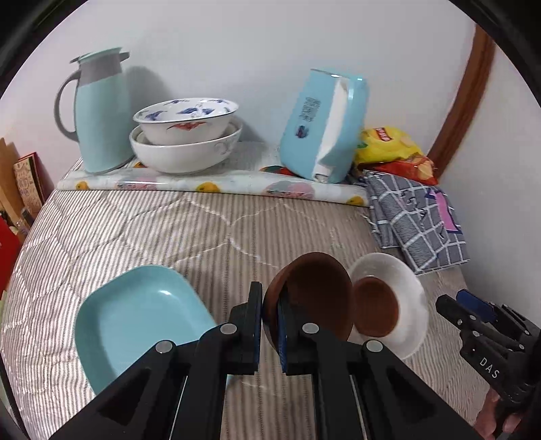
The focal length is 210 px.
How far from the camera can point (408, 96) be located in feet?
1.13

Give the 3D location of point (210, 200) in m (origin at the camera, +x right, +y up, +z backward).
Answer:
(-0.084, 0.053, -0.300)

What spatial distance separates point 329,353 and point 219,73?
17.99 inches

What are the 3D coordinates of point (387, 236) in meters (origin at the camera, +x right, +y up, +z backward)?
(0.193, -0.001, -0.295)

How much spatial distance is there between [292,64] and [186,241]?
15.25 inches

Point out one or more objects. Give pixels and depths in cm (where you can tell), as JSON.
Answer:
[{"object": "light blue square plate", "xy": [135, 317], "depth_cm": 16.7}, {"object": "brown saucer", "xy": [314, 293], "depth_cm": 13.4}, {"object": "blue tissue holder", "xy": [325, 125], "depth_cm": 28.1}, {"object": "white plate", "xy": [401, 293], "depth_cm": 20.8}, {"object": "light blue jug", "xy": [98, 111]}]

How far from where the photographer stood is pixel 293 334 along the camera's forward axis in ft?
0.25

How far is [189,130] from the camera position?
0.806ft

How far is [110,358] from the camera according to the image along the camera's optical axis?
134 millimetres

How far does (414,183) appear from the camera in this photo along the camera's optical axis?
316 millimetres

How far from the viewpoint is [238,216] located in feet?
0.96

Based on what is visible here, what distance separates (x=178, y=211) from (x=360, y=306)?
0.866 feet

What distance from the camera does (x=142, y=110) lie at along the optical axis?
27.1cm

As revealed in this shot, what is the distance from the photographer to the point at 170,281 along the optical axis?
0.18 m

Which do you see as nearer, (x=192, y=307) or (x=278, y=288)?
(x=278, y=288)

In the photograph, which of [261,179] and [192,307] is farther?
[261,179]

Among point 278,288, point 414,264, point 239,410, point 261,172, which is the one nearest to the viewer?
point 278,288

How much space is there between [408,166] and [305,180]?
251mm
